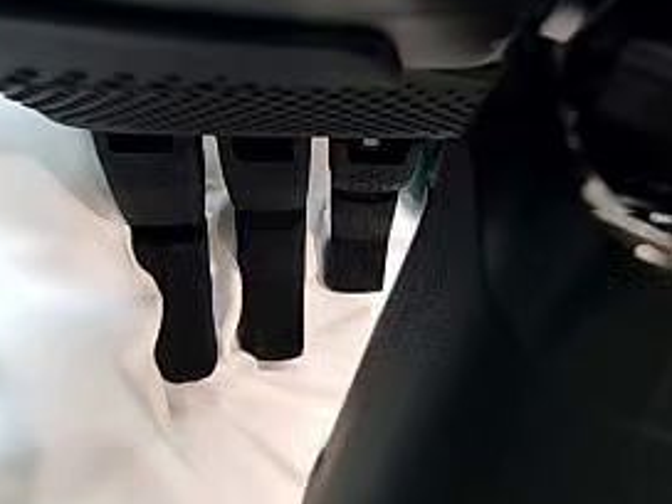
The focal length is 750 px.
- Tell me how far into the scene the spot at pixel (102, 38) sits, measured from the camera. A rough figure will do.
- 6cm.
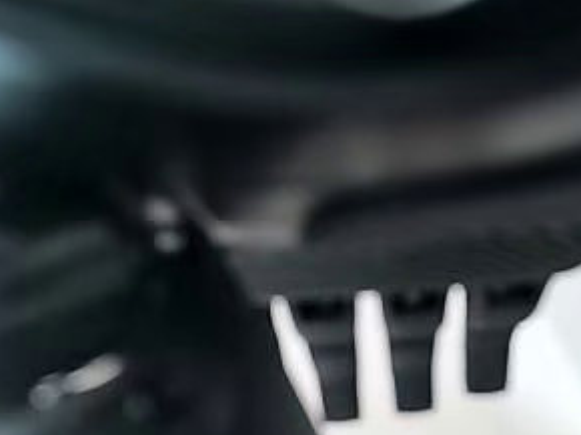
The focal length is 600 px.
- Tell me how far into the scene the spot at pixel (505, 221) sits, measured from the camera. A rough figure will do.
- 6cm.
